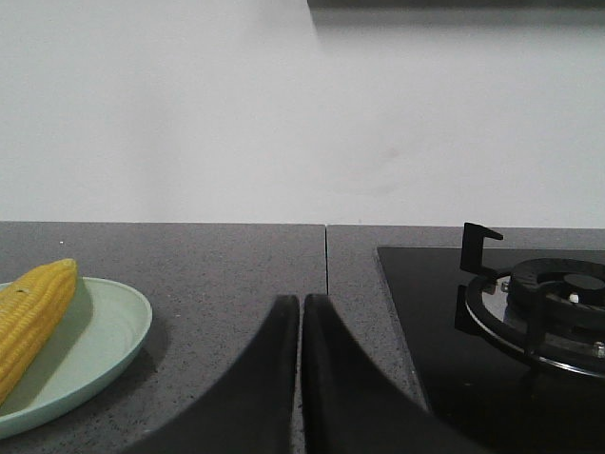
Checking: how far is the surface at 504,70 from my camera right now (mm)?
580
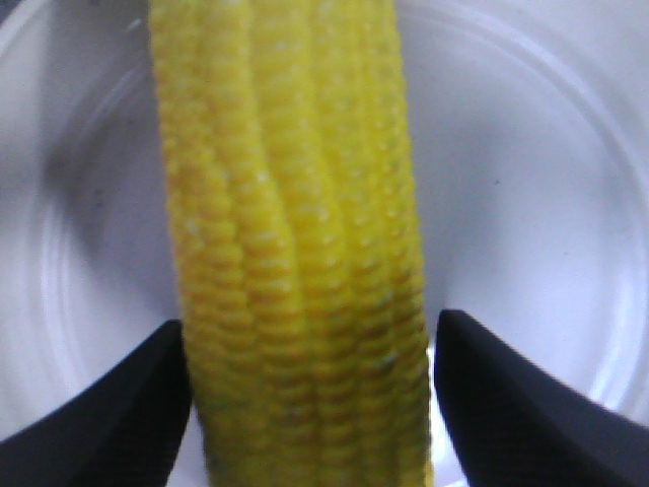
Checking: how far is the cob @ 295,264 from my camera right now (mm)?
84
